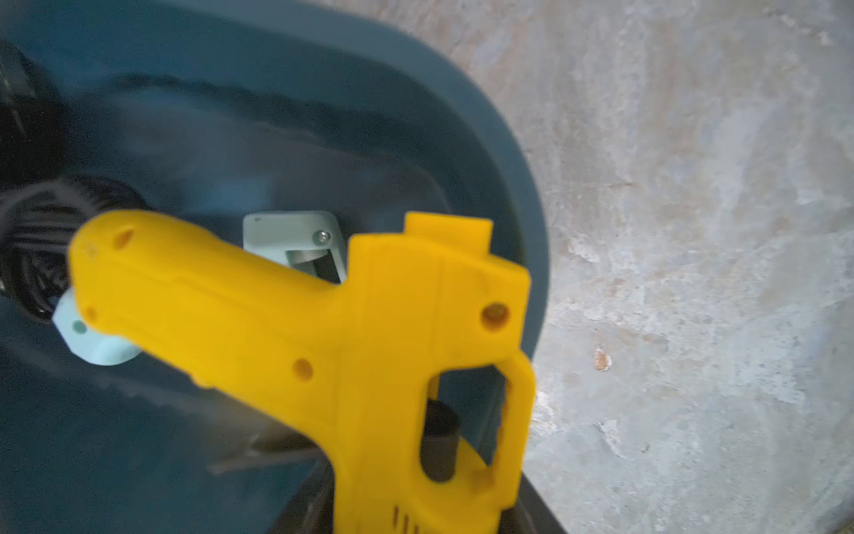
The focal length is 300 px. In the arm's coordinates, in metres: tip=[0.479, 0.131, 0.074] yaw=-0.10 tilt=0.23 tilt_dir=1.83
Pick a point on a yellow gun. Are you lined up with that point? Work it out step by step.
Yellow gun: pixel (333, 357)
Spot straight below the gripper: (425, 362)
Gap right in the image ≈ -0.016 m
Gap up in the image ≈ 0.042 m
Image right, in the arm's axes = (cos(yaw), sin(yaw)) = (cos(-0.10), sin(-0.10)) = (0.995, -0.100)
Image up, in the arm's axes = (-sin(yaw), cos(yaw)) = (0.100, 0.995)
Move = gap right × image right + gap up × image up = -0.016 × (0.995, -0.100) + 0.042 × (0.100, 0.995) = (-0.012, 0.043) m
New position = tip + move = (0.479, 0.131) + (-0.012, 0.043) = (0.467, 0.174) m
Length of the move = √((-0.012)² + 0.043²) = 0.045 m
Lined up (within 0.02 m)? 0.045 ≥ 0.02, so no
